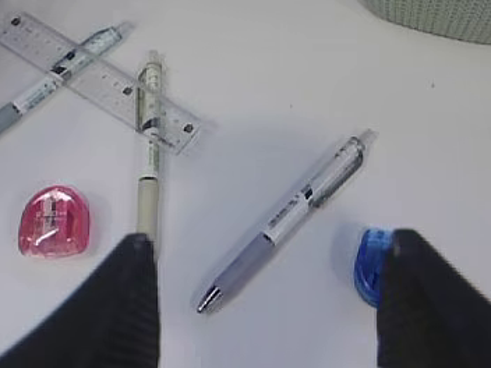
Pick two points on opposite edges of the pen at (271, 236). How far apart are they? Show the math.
True size ≈ 15.2 cm
Endpoints: (199, 311), (374, 133)
Size in the image = √((374 − 199)² + (311 − 133)²) = 250 px
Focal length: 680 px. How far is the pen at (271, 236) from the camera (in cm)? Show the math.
Distance from the camera = focal length × true size / size in the image = 680 × 15.2 / 250 = 41.3 cm
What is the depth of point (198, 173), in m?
0.425
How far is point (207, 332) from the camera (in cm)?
37.9
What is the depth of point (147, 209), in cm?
40.6
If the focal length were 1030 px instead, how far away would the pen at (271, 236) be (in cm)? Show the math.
Distance from the camera = focal length × true size / size in the image = 1030 × 15.2 / 250 = 62.6 cm
